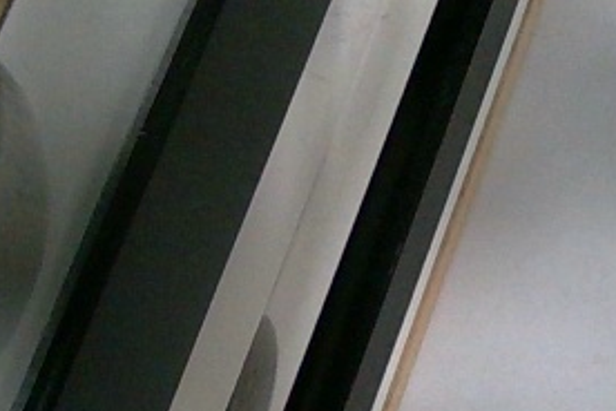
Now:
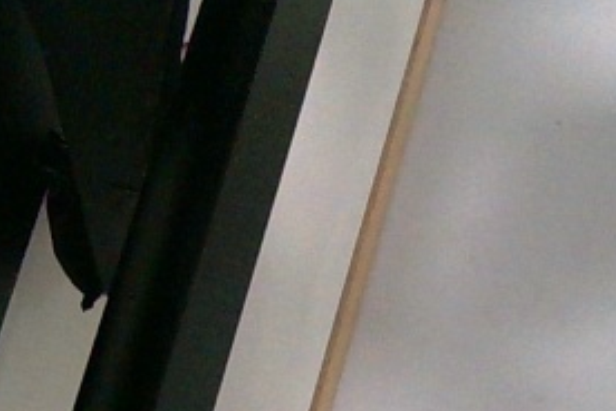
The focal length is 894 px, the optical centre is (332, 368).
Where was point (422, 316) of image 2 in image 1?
[502, 281]
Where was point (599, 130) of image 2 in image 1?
out of view
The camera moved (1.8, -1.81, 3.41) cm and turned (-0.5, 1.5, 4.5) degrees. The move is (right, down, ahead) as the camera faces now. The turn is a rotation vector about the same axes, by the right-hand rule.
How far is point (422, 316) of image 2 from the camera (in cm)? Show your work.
Same point in image 1: (502, 281)
Lens distortion: small
Without the rotation = (502, 281) rotated by (0.5, -1.5, -4.5) degrees = (470, 261)
Disparity in y = 261 - 316 = -55 px
Pixels from centre = 261 - 368 = -107 px
Depth = (focal length · move down - pixels from centre · move ahead) / disparity = (894 · (-1.81) - (-107) · 3.41) / (-55) = (-1618.14 - (-364.87)) / (-55) = -1253.27 / (-55) = 22.8 cm
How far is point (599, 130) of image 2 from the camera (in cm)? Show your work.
Same point in image 1: out of view, so can't triangulate
Depth by eye ≈ 22.8 cm
